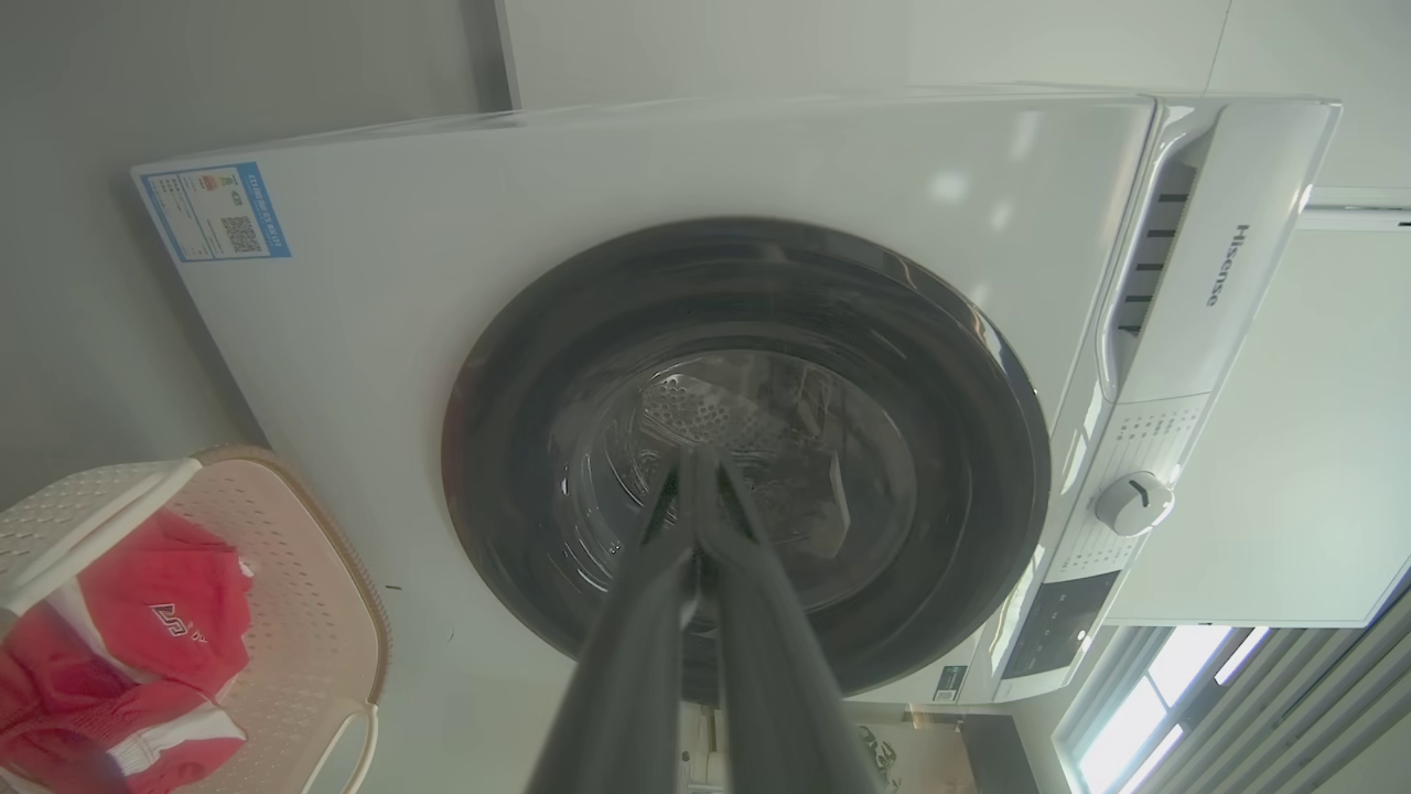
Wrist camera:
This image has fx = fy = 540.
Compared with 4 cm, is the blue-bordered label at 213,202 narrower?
No
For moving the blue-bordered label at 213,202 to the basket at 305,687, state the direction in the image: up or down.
down
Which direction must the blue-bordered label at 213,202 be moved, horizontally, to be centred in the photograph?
right
